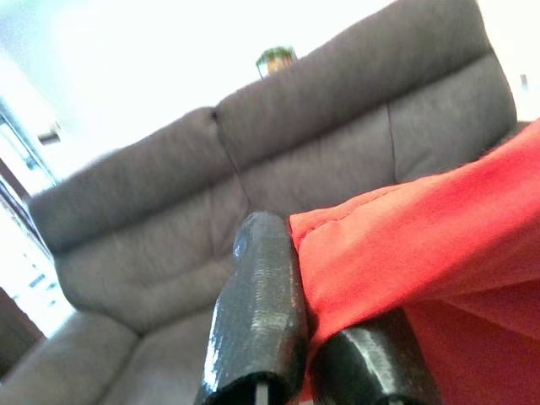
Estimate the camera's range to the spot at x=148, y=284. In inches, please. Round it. 38 inches
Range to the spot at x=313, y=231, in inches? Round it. 3 inches
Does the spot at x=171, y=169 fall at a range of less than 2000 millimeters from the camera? yep
